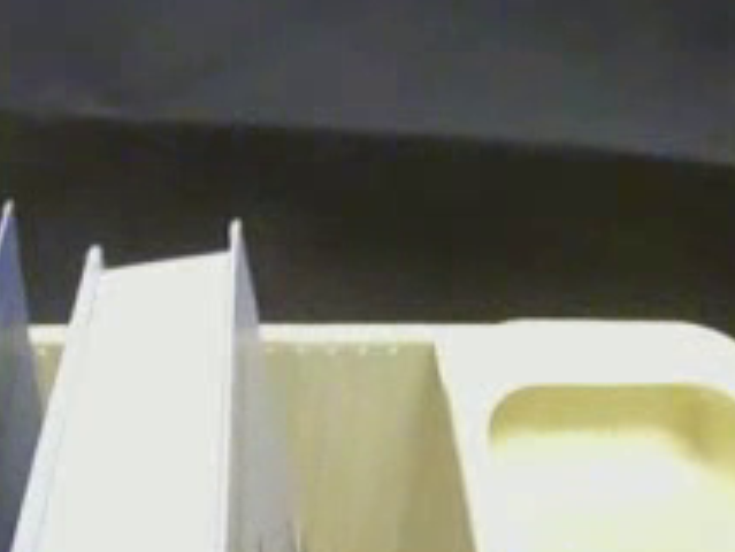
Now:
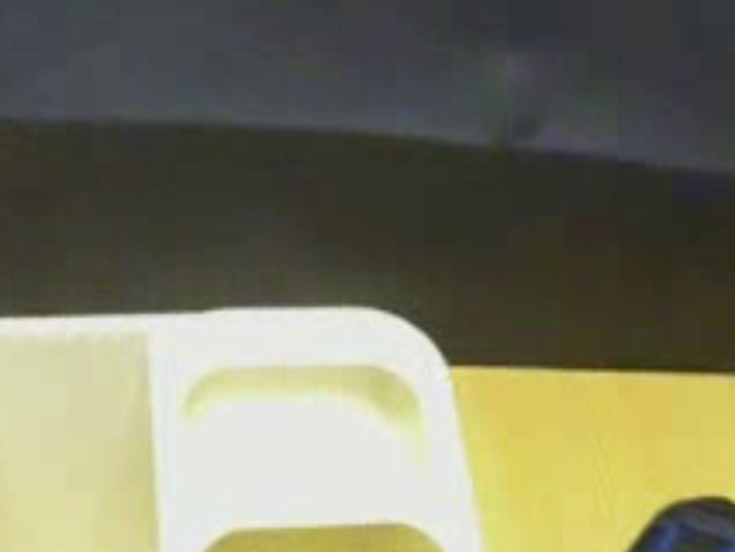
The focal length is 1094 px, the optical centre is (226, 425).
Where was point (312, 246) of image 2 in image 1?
[538, 285]
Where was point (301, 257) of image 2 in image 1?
[527, 300]
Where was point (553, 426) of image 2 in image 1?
out of view
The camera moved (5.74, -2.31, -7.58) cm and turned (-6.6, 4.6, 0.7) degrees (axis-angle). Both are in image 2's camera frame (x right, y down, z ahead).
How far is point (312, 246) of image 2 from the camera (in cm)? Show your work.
Same point in image 1: (538, 285)
Lens distortion: too large to triangulate
Estimated depth ~ 55.0 cm
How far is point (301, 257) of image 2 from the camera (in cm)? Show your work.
Same point in image 1: (527, 300)
Lens distortion: too large to triangulate
Estimated depth ~ 55.6 cm
